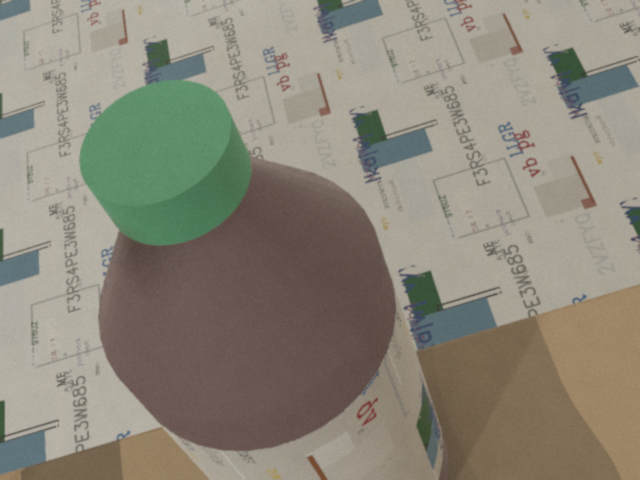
What distance separates the bottle near <251, 302> from the camera in centimeters? Round it. Answer in a sentence. Answer: The bottle near <251, 302> has a depth from the camera of 19 cm.
Check which of point <138, 292> and point <197, 463> is farther from the camera. Answer in a sentence. Answer: Of point <138, 292> and point <197, 463>, the one sitting further away is point <197, 463>.
I want to know how far point <265, 145> is from the camera. I need it in centimeters. Round it. Answer in a sentence. Answer: The depth at point <265, 145> is 148 cm.
